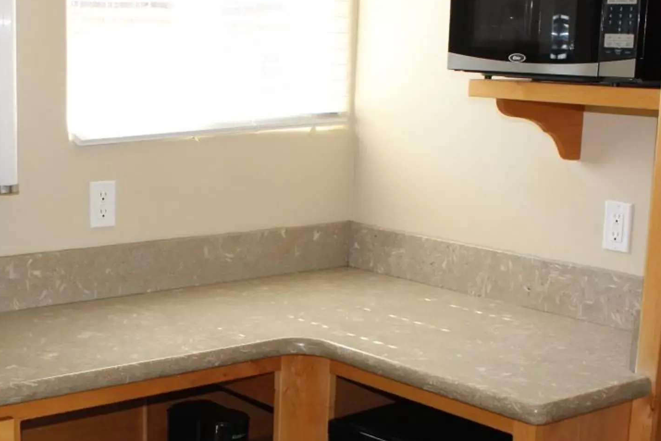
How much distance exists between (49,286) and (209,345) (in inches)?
21.3

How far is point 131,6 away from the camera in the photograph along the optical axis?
110 inches

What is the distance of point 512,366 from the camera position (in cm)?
232

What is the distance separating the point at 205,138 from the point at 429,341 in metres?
0.87

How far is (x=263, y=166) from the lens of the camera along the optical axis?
310 centimetres

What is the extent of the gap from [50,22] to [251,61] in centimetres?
60

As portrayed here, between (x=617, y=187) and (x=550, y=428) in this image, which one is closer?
(x=550, y=428)

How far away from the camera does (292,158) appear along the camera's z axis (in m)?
3.15

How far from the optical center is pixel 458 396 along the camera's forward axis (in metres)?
2.19

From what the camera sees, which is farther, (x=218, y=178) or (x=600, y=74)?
(x=218, y=178)

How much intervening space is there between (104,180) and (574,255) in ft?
3.71

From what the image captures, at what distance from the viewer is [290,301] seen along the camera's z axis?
111 inches

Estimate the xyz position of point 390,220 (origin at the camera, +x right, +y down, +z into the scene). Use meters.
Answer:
(0.16, 0.00, 3.19)

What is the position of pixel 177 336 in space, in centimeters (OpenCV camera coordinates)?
(-33, 25, 244)

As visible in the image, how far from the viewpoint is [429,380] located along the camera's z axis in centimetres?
223

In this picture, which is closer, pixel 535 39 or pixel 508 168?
pixel 535 39

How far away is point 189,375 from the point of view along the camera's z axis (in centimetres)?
232

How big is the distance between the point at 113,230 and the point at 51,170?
226 millimetres

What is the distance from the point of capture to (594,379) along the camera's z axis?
226 cm

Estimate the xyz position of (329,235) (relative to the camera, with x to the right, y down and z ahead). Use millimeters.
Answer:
(-4, 42, 3246)

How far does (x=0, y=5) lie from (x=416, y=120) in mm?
1147
